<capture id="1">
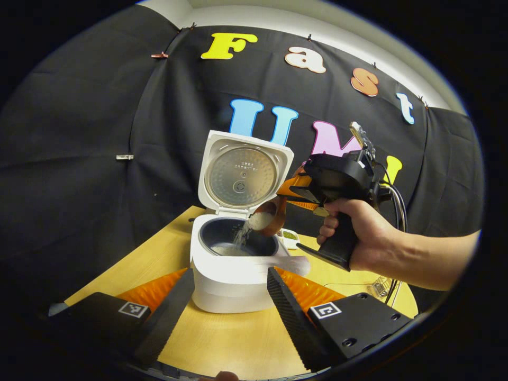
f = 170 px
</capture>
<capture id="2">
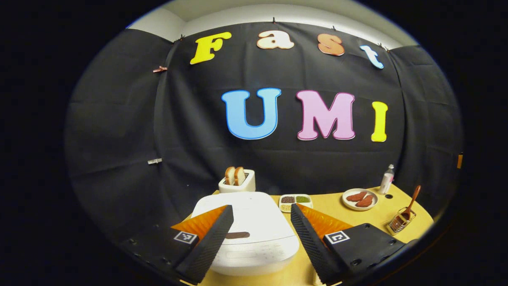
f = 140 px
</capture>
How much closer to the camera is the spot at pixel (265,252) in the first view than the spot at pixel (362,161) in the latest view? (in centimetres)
18.7
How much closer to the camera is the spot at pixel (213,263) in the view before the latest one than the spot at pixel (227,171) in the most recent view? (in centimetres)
34.4
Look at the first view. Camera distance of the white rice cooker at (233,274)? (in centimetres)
23.6
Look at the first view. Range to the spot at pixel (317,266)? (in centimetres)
56.4
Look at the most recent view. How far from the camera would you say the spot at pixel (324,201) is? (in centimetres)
55.1
